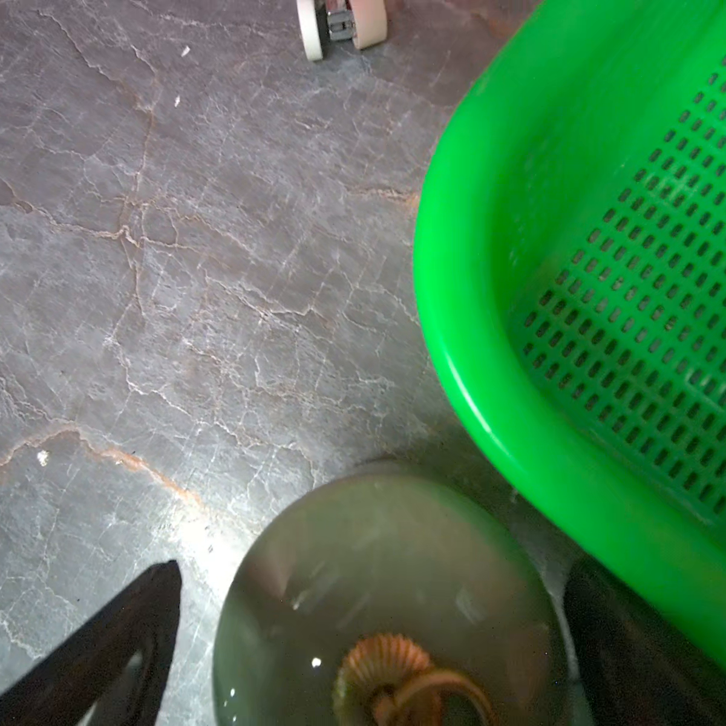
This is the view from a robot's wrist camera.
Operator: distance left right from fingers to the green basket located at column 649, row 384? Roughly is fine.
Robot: right: 12 centimetres
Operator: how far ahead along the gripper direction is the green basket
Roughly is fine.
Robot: approx. 9 centimetres
